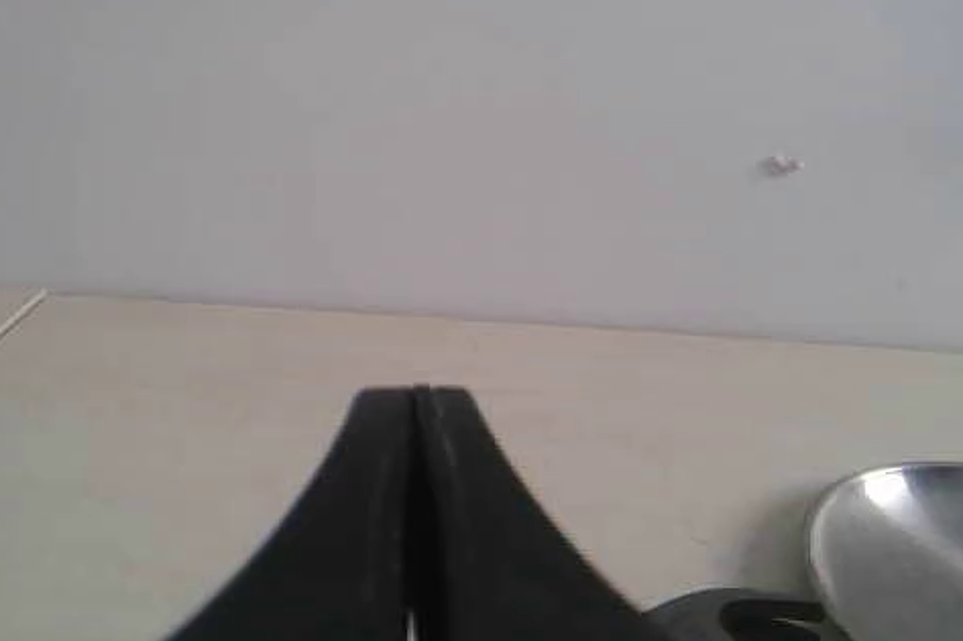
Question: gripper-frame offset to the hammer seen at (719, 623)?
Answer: Right: 0.122 m / down: 0.230 m / forward: 0.217 m.

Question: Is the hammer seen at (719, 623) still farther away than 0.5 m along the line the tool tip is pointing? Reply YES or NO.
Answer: NO.

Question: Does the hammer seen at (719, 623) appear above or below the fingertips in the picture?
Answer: Below.

